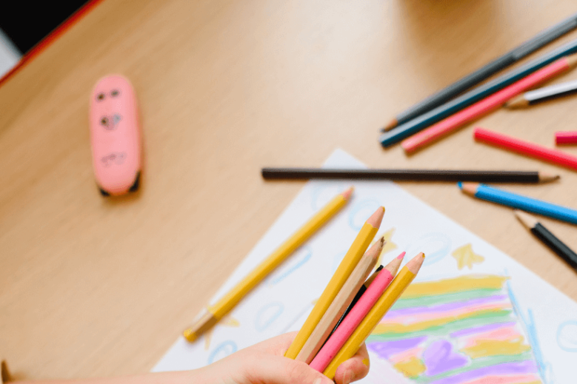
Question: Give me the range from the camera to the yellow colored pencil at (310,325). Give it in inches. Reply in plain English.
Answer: The scene depth at the yellow colored pencil at (310,325) is 13.9 in.

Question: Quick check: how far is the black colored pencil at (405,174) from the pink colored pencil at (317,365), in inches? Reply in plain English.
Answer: Straight-line distance, the black colored pencil at (405,174) to the pink colored pencil at (317,365): 5.9 in.

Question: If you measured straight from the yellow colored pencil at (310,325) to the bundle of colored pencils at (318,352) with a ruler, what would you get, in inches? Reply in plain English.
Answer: Going straight from the yellow colored pencil at (310,325) to the bundle of colored pencils at (318,352) covers 0.6 in.

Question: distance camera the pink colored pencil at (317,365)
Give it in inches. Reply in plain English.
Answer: The depth of the pink colored pencil at (317,365) is 13.9 in.

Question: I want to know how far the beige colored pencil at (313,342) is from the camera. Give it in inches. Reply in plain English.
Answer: Along the camera's viewing axis, the beige colored pencil at (313,342) is 13.8 in out.

